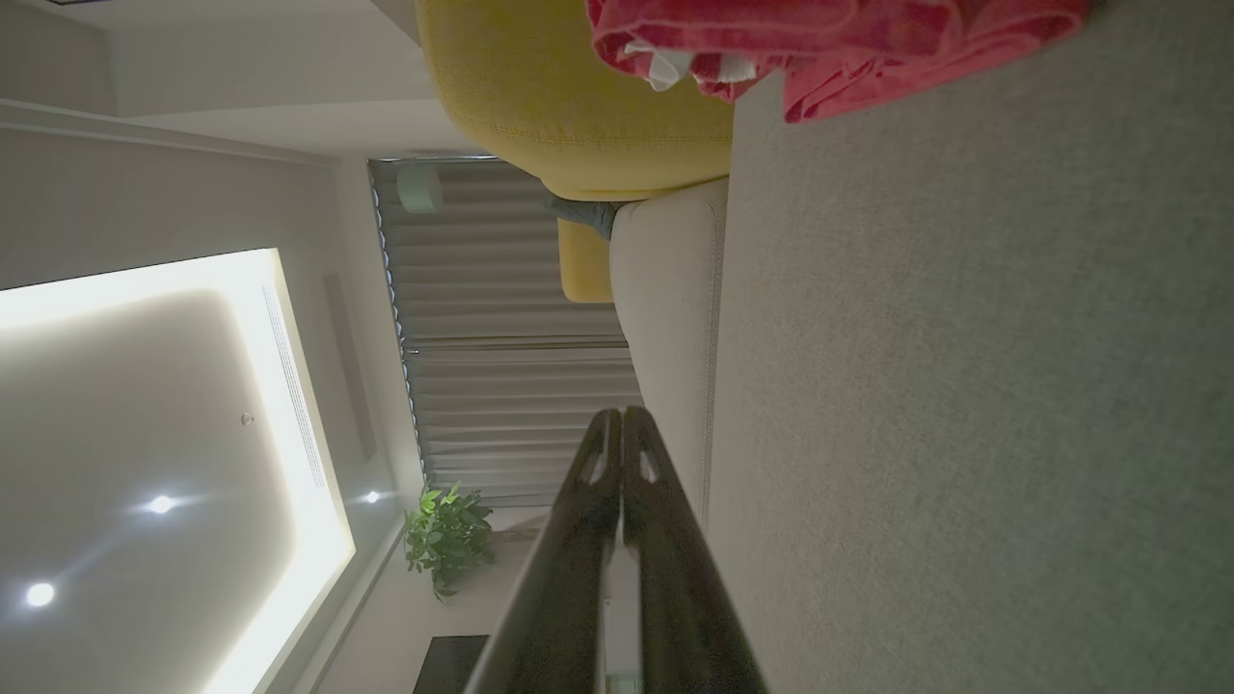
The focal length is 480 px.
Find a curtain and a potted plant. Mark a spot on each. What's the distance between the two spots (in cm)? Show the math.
Curtain: pixel (500, 318), depth: about 389.3 cm
Potted plant: pixel (443, 534), depth: about 353.6 cm
Offset across the image: about 169.8 cm
Depth offset = 389.3 - 353.6 = 35.7 cm
Straight-line distance = sqrt(offset across the image^2 + depth offset^2) = sqrt(169.8^2 + 35.7^2) = 173.5 cm
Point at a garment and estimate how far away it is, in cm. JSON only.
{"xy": [828, 44], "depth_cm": 10.0}
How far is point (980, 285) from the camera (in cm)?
13.6
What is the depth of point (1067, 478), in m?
0.115
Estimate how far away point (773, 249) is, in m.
0.276
